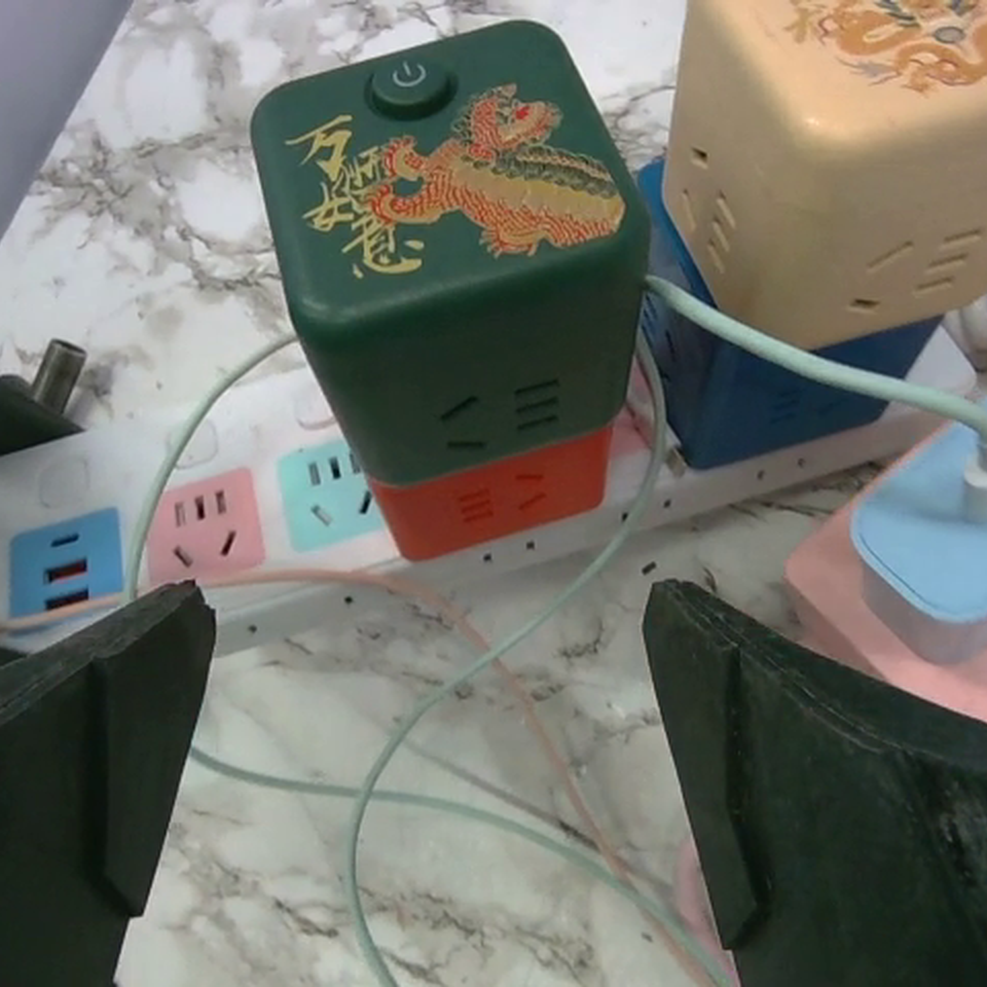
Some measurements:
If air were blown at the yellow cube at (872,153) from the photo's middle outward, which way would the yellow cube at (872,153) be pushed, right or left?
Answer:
right
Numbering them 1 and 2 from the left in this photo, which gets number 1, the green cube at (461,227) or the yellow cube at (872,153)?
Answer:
the green cube
